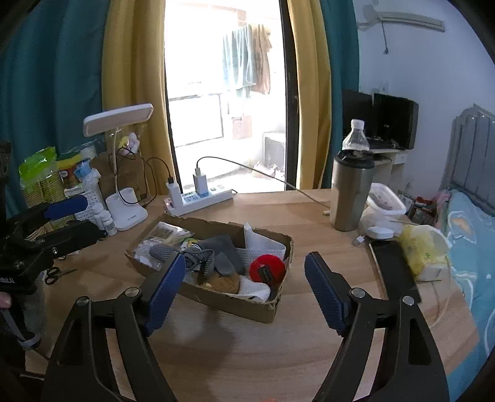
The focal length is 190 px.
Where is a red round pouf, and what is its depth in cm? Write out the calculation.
Location: (268, 268)
Endpoints: (263, 283), (272, 254)
Size in the image = sqrt((272 - 263)**2 + (283 - 254)**2) = 30 px
Actual size ~ 4.1 cm
Depth = focal length * actual size / size in the image = 190 * 4.1 / 30 = 26.0 cm
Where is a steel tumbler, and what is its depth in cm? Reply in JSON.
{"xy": [353, 192], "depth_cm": 32.5}
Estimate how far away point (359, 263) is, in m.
0.294
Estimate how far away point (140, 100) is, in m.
0.510
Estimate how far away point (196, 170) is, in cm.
51.1
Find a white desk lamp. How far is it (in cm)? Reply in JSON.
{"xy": [126, 215], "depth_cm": 45.0}
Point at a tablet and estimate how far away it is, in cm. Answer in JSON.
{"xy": [393, 266], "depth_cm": 25.7}
